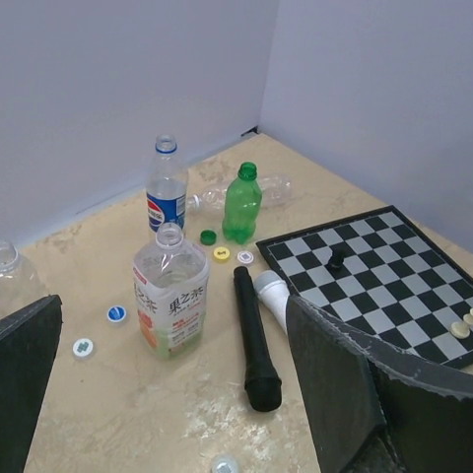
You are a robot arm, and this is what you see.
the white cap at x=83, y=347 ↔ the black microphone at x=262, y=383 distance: 25.7 centimetres
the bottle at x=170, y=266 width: 8.6 centimetres
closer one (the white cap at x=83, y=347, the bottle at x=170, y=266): the bottle
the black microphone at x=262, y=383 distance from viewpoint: 48.7 centimetres
